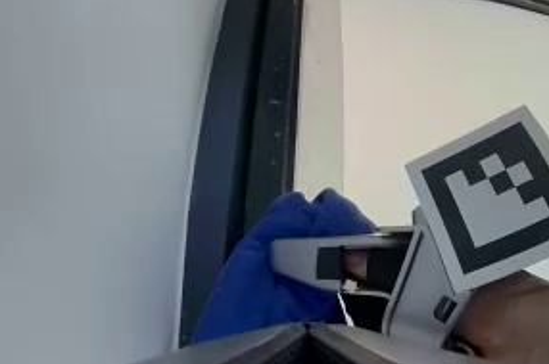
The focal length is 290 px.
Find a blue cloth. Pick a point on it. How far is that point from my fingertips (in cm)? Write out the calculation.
Where the fingertips would meet: at (325, 313), depth ≈ 11.0 cm
Blue cloth: at (252, 297), depth ≈ 18.6 cm
Ahead = object depth - fingertip depth = 18.6 - 11.0 = 7.6 cm
Right of the fingertips ≈ -4.4 cm
Down from the fingertips ≈ 2.6 cm
Total distance = √(ahead² + right² + down²) = √(7.6² + (-4.4)² + 2.6²) = 9.2 cm
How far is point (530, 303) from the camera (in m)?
0.107
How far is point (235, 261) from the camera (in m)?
0.198
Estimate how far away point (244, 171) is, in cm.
26.4
